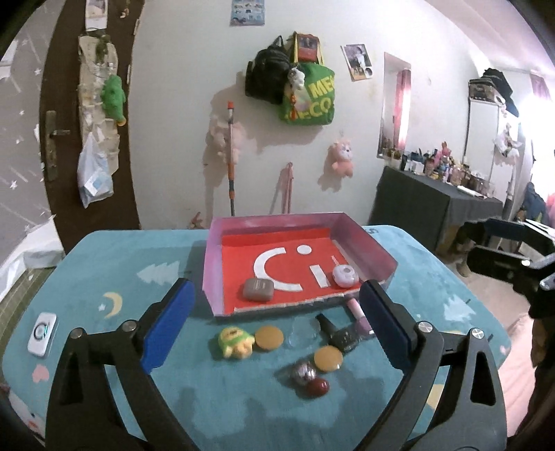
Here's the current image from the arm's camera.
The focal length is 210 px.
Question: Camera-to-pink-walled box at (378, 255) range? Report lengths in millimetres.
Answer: The pink-walled box at (378, 255) sits about 381 mm away.

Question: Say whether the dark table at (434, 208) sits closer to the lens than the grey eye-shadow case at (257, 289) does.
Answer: nope

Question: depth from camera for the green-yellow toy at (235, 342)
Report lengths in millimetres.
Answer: The green-yellow toy at (235, 342) sits about 227 mm away.

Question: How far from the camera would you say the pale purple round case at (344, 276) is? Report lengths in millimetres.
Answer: The depth is 359 mm.

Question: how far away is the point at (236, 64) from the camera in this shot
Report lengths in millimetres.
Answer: About 1020 mm from the camera.

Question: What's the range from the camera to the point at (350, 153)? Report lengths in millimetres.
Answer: It's about 1310 mm away.

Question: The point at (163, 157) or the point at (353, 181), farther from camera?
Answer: The point at (353, 181), by depth.

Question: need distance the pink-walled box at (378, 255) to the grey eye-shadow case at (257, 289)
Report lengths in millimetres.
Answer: About 238 mm.

